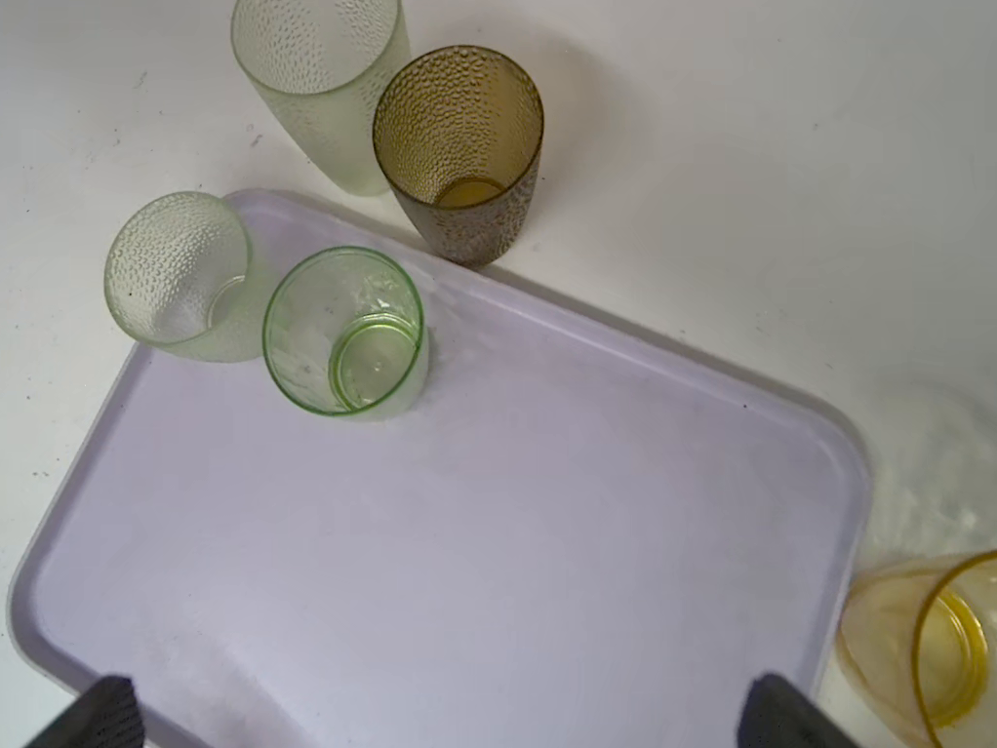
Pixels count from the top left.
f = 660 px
**To bring the dark brown dimpled translucent tumbler seen at (459, 108) over to the tray seen at (447, 620), does the robot need to move it down or up in the image?**
down

**Is the claw currently positioned right of the dark brown dimpled translucent tumbler seen at (459, 108)? Reply YES or NO.**
NO

**Does pushing the gripper 30 cm ahead make its fingertips overshoot the tray seen at (447, 620)? Reply YES or NO.**
YES

**Does the gripper undershoot the dark brown dimpled translucent tumbler seen at (459, 108) with its fingertips when it advances 10 cm in its pointing direction? Reply YES or NO.**
YES

